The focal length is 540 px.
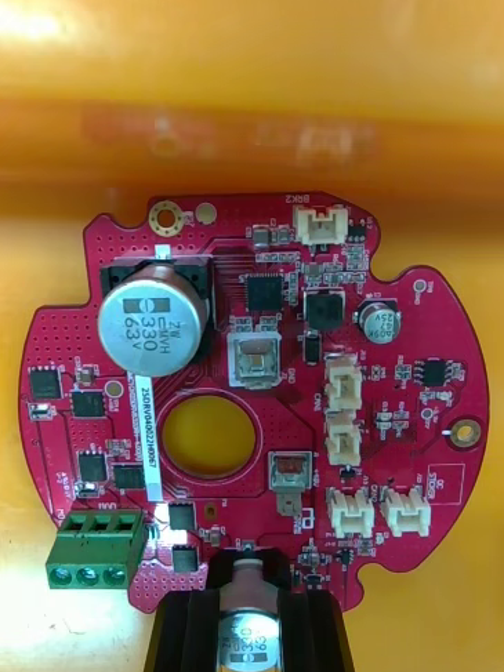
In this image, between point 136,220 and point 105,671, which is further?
point 105,671

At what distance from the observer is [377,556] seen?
127 millimetres

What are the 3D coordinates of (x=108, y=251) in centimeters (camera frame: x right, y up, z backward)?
(-2.7, 1.6, -10.2)

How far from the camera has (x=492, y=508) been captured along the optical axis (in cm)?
12.9

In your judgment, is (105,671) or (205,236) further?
(105,671)

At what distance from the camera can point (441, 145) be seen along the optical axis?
10.6 centimetres

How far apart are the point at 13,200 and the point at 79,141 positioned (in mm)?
16

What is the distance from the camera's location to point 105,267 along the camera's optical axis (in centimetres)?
10.3

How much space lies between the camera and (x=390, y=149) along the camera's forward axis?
105 millimetres

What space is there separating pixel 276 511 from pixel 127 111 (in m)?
0.087

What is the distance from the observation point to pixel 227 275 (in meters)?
0.107

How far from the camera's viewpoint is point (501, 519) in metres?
0.130

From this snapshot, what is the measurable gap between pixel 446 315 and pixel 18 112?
9.1 centimetres

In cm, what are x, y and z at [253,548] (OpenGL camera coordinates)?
(0.0, -4.8, -12.0)

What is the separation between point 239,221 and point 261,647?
79 millimetres

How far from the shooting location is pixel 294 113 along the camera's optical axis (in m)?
0.101

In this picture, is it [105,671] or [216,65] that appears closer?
[216,65]

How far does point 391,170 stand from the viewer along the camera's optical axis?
0.106m

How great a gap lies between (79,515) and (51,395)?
1.04 inches

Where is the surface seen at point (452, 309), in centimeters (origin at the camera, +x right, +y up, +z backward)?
(4.2, 0.5, -11.5)
